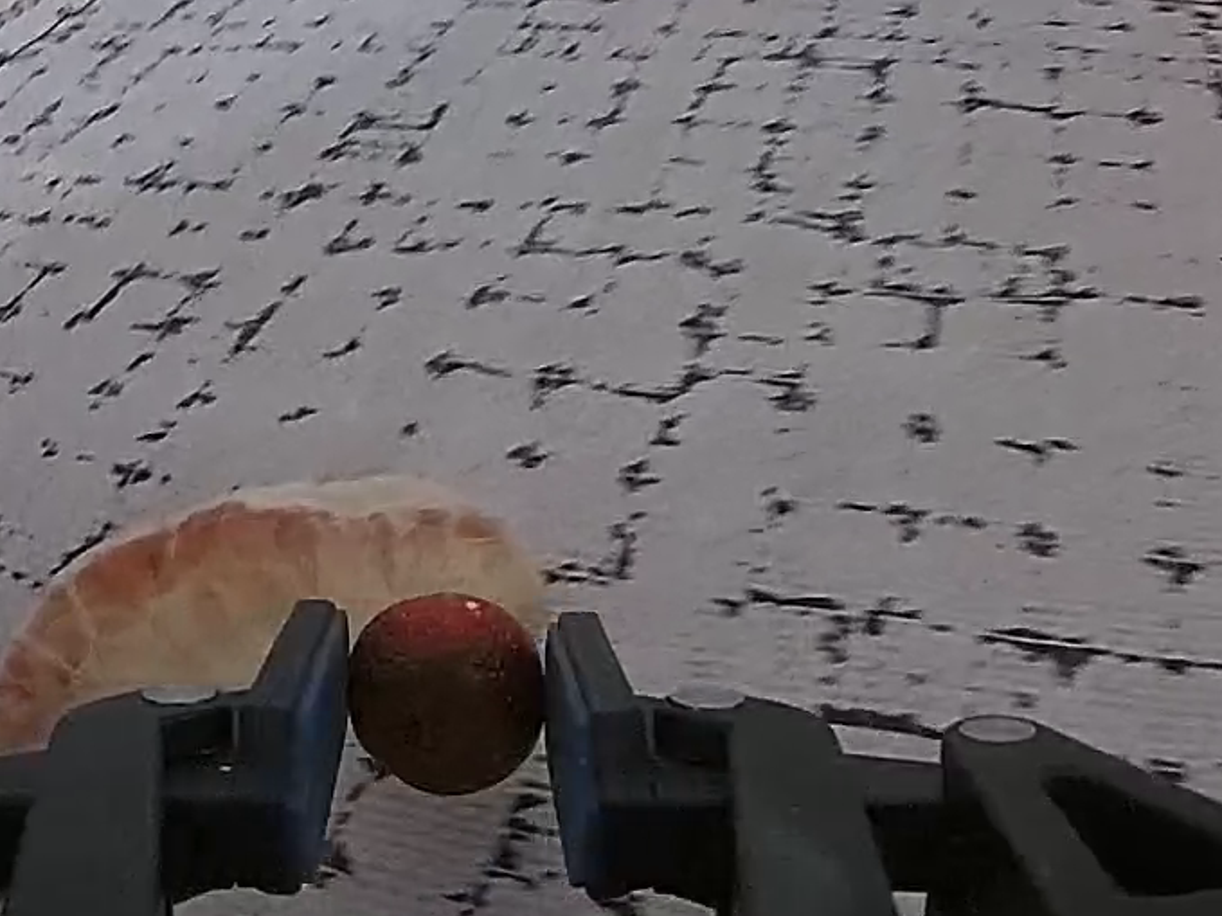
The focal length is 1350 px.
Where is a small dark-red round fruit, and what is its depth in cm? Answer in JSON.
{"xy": [445, 717], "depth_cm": 12.2}
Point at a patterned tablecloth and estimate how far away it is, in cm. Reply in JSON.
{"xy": [780, 206], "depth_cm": 28.3}
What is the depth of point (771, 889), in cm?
7.0
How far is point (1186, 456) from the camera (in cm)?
20.3
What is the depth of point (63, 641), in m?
0.19
